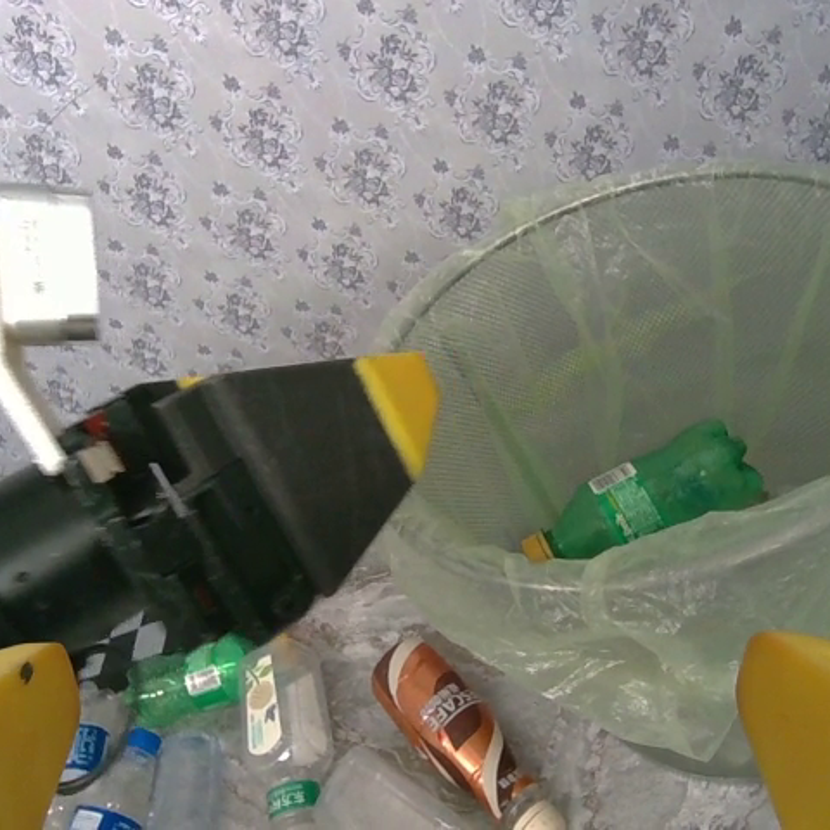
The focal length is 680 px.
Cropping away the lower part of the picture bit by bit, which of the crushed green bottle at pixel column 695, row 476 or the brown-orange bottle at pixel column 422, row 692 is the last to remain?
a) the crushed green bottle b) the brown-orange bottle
a) the crushed green bottle

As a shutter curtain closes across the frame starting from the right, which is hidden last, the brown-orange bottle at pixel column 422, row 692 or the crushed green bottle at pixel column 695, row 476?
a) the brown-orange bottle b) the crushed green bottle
a) the brown-orange bottle

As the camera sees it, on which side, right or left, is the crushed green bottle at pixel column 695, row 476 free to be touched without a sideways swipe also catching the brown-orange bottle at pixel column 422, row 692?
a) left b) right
b) right

